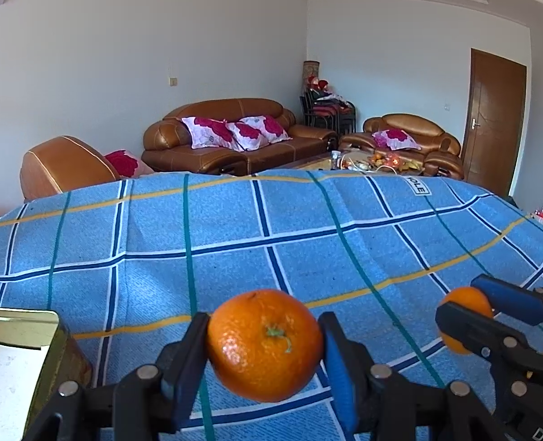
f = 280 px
As the crow flies, the spot at pixel (431, 273) to the blanket at (272, 256) is 16.7 cm.
Of the spot at pixel (201, 23) and the blanket at (272, 256), the shallower in depth is the blanket at (272, 256).
Looking at the spot at pixel (114, 333) and the spot at pixel (209, 82), the camera sits closer to the spot at pixel (114, 333).
The distance between the camera and the spot at pixel (393, 222) comes out to 30.3 cm.
The photo places the spot at pixel (131, 306) at a depth of 20.2 cm.
The scene depth at the spot at pixel (214, 67) is 275.6 cm.
The camera sees the spot at pixel (431, 273) at a depth of 24.8 cm.
